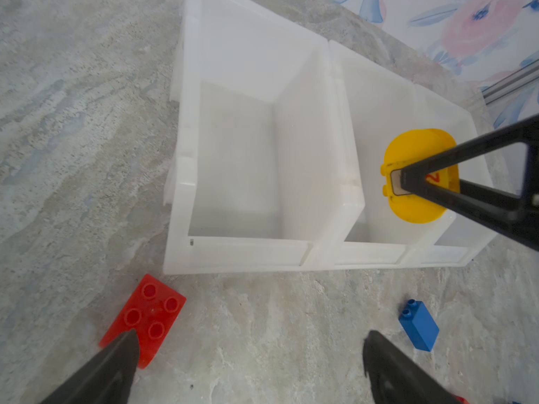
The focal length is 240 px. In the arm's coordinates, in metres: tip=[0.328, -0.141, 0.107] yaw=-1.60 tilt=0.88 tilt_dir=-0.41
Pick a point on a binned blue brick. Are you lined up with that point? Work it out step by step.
Binned blue brick: pixel (417, 322)
Going straight down, the gripper lands at: (194, 322)
Gap right in the image ≈ 0.242 m
Gap up in the image ≈ -0.010 m
Image right, in the arm's axes = (cos(yaw), sin(yaw)) = (cos(-1.60), sin(-1.60)) = (-0.029, -1.000)
Image up, in the arm's axes = (-sin(yaw), cos(yaw)) = (1.000, -0.029)
Move = gap right · image right + gap up · image up = 0.242 · (-0.029, -1.000) + (-0.010) · (1.000, -0.029) = (-0.017, -0.242) m
Target = tip + move = (0.328, -0.141) + (-0.017, -0.242) = (0.311, -0.383) m
Distance to move = √((-0.017)² + (-0.242)²) = 0.243 m
Lined up (within 0.02 m)? 0.243 ≥ 0.02, so no
